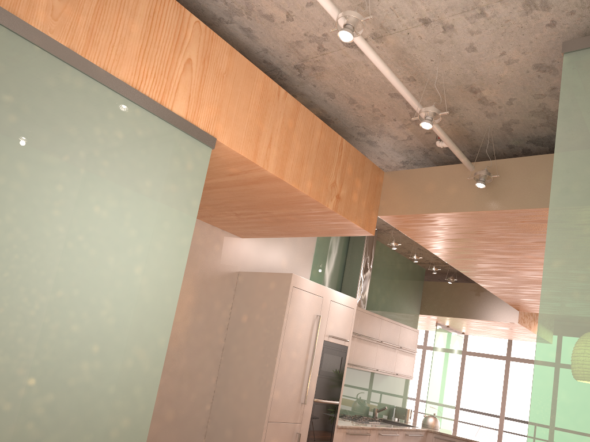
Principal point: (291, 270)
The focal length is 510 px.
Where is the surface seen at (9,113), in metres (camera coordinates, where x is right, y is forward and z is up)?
(-1.14, 2.06, 0.64)

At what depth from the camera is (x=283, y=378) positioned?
474 centimetres

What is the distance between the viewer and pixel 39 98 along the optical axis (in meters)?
2.15

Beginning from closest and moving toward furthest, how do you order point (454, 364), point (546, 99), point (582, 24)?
point (582, 24) → point (546, 99) → point (454, 364)

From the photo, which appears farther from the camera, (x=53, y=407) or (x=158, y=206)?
(x=158, y=206)

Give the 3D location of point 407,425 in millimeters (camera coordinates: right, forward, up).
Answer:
(1663, 7276, -2215)

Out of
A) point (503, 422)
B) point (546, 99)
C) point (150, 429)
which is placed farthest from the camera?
point (503, 422)

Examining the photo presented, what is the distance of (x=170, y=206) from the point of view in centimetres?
268

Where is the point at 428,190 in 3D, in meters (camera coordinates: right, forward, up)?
(1.10, 4.06, 0.64)

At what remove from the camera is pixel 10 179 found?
2073mm

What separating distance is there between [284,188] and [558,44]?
180 cm

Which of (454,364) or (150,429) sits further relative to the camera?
(454,364)

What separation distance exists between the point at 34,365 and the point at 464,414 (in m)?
11.4

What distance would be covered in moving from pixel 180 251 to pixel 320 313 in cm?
264

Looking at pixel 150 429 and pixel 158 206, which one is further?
pixel 150 429

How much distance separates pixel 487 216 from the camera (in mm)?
3827

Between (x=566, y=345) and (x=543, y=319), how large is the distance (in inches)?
5.9

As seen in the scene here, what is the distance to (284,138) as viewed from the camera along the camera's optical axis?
3367mm

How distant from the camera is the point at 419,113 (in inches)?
116

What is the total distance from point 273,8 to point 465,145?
197 centimetres

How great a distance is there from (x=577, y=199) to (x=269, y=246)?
11.9 ft

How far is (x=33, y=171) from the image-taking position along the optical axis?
214 cm

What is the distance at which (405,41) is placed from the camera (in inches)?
117
